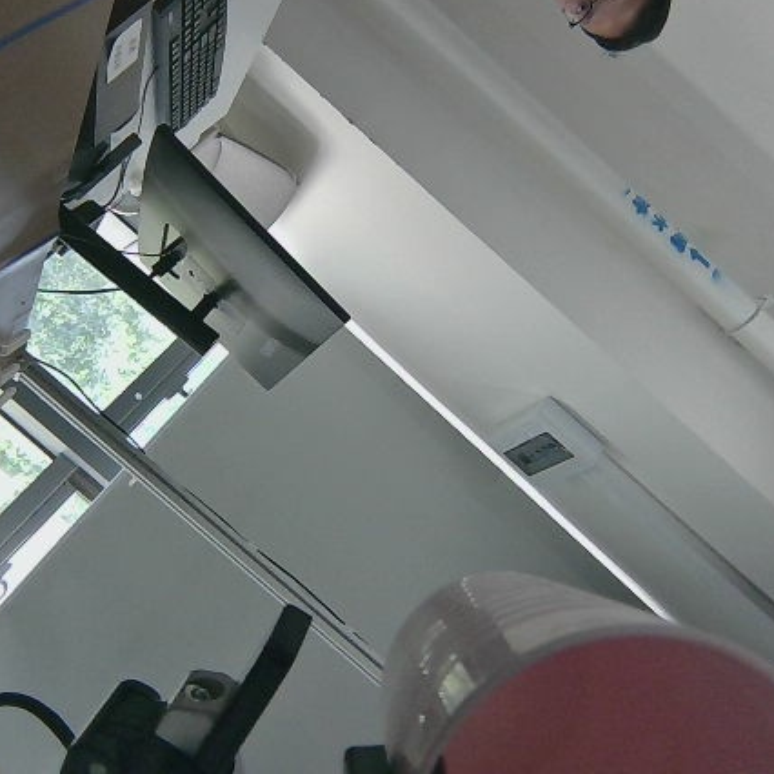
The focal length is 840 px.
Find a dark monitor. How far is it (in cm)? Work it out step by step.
Position in the image: (220, 282)
Edge pixels: (140, 208), (294, 367)
Span in the image = √((294 − 140)² + (367 − 208)²) = 221 px
Real span ≈ 31.1 cm
Depth = focal length × real span / span in the image = 840 × 31.1 / 221 = 118.2 cm
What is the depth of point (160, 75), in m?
1.233
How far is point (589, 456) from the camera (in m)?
2.592
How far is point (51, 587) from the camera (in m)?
2.335
